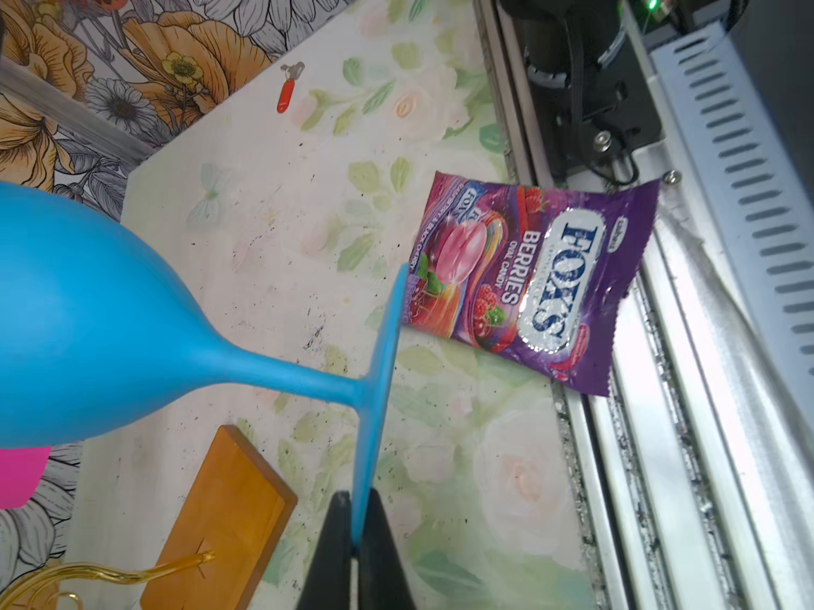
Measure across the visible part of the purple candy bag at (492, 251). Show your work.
True size ≈ 15.3 cm
Endpoints: (419, 232), (626, 288)
Apparent size = √((626 − 419)² + (288 − 232)²) = 214 px
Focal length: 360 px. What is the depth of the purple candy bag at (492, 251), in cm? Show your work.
Depth = focal length × true size ÷ apparent size = 360 × 15.3 ÷ 214 = 25.7 cm
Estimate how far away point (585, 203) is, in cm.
25.4
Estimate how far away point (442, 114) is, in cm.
36.3
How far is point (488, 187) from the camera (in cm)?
29.0
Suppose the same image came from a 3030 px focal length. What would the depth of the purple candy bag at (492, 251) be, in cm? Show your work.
Depth = focal length × true size ÷ apparent size = 3030 × 15.3 ÷ 214 = 216.6 cm
